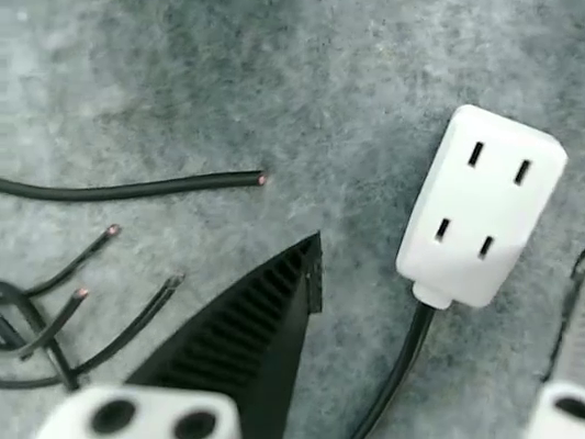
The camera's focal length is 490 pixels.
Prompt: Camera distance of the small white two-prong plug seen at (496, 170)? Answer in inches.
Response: about 4.8 in

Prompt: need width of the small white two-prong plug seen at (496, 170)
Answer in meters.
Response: about 0.029 m

